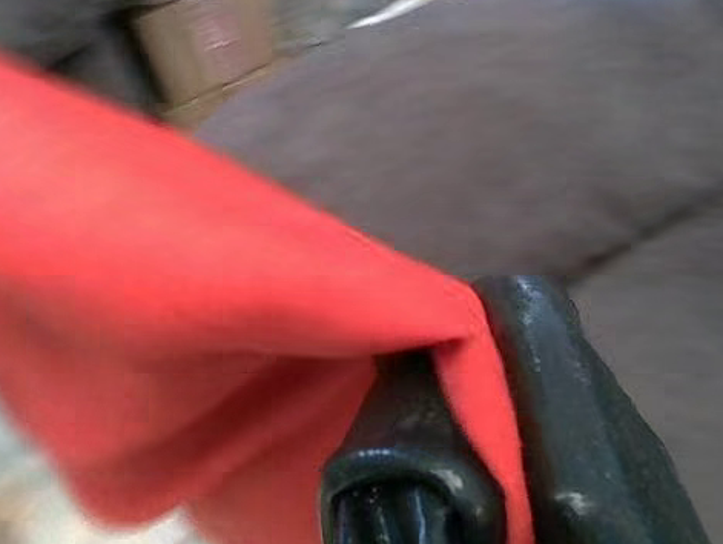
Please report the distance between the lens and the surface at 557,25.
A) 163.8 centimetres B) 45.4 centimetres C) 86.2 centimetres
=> B
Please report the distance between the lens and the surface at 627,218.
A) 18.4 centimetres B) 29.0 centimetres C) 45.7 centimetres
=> C
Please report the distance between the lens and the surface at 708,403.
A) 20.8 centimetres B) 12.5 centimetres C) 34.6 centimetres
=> C
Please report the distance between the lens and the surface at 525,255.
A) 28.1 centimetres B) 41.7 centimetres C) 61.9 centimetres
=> B
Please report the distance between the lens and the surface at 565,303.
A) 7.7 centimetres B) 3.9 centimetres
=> A
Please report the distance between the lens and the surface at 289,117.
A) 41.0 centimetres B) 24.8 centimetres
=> A
